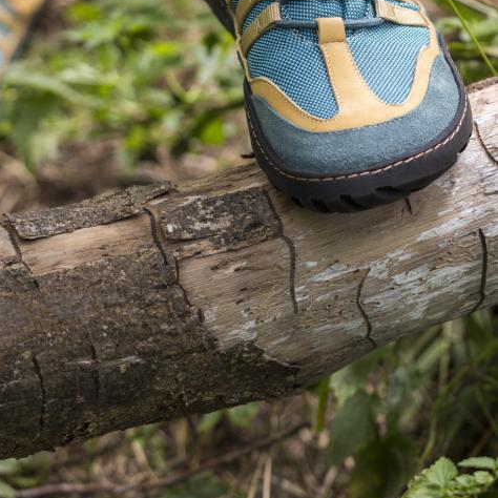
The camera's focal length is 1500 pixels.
What does the shoe toe cap at pixel (366, 137) measure lengthwise?
Options: 96 mm | 62 mm
-> 96 mm
Roughly how far is the shoe toe cap at pixel (366, 137) from the black rubber sole at pixel (355, 179) in the actual scene?
Options: 185 mm | 22 mm | 45 mm | 92 mm
-> 22 mm
